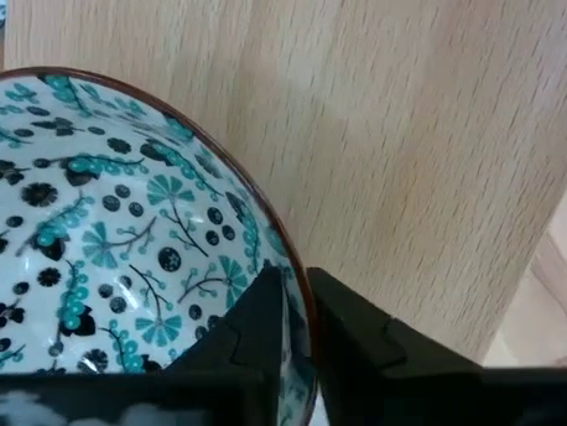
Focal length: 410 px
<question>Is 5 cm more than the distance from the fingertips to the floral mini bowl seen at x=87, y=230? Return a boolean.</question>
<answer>false</answer>
